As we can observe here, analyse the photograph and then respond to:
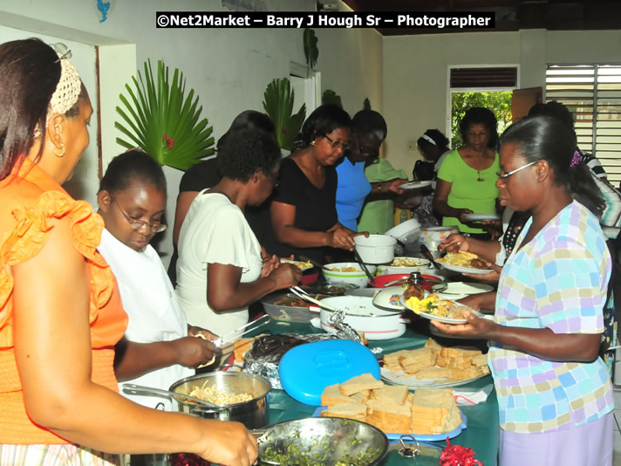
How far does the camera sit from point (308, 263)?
10.2 ft

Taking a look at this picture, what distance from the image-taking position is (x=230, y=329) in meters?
2.48

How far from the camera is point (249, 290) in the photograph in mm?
2370

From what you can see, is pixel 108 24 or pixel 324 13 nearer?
pixel 108 24

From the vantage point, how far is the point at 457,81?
9853 mm

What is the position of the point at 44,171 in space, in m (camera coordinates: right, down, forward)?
(-0.42, -0.10, 0.98)

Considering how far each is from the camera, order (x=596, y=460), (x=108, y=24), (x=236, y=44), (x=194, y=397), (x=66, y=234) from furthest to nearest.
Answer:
(x=236, y=44)
(x=108, y=24)
(x=596, y=460)
(x=194, y=397)
(x=66, y=234)

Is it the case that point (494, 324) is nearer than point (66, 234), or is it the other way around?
point (66, 234)

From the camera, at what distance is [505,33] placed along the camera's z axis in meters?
9.58

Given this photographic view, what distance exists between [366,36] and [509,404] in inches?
310

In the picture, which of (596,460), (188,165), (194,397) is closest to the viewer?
(194,397)

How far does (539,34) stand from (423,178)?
4.40 meters

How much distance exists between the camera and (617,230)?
8.93 ft

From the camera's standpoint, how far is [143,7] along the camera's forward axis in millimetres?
3340

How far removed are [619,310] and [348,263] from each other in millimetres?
4408

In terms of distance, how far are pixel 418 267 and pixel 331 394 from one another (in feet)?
5.89

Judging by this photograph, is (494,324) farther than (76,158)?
Yes

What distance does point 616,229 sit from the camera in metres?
2.72

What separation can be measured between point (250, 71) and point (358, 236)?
206 cm

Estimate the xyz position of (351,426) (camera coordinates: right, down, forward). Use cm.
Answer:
(9, 44, 143)

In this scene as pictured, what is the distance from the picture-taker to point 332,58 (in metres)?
7.11

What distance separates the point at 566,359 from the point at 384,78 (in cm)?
898

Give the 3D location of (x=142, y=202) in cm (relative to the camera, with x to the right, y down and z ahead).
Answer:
(-52, -10, 195)
